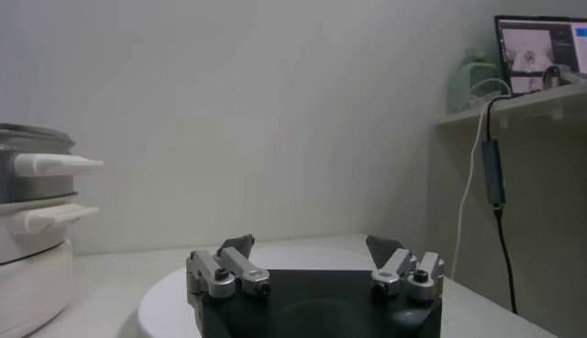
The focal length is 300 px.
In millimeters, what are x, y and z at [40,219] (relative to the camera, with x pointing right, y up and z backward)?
(-266, -50, -309)

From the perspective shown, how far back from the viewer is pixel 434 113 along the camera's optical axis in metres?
0.826

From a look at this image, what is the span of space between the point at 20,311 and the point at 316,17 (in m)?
0.760

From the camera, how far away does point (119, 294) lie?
43.9 cm

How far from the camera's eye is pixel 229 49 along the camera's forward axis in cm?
70.0

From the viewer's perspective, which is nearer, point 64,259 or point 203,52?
point 64,259

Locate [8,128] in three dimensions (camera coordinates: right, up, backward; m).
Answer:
(-0.297, 0.043, -0.307)

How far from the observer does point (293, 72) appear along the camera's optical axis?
0.737 meters

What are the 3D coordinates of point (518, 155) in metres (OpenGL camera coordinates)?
(0.620, 0.041, -0.833)

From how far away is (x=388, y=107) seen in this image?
31.34 inches

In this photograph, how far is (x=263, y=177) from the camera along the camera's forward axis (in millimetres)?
729

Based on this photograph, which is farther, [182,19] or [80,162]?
[182,19]

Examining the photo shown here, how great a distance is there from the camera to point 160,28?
66.6 cm

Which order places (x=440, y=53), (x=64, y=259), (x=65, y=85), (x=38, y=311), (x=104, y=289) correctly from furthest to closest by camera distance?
1. (x=440, y=53)
2. (x=65, y=85)
3. (x=104, y=289)
4. (x=64, y=259)
5. (x=38, y=311)

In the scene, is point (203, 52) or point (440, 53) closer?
point (203, 52)

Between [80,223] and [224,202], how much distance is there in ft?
1.010

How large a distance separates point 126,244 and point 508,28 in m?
1.130

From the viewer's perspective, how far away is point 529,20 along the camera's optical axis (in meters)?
0.838

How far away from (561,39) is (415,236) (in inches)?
27.33

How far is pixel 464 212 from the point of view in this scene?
0.852 meters

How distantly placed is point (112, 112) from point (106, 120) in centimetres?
2.1

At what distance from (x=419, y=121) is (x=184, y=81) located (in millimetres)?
610

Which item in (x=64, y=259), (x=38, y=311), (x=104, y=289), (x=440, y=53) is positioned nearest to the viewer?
(x=38, y=311)
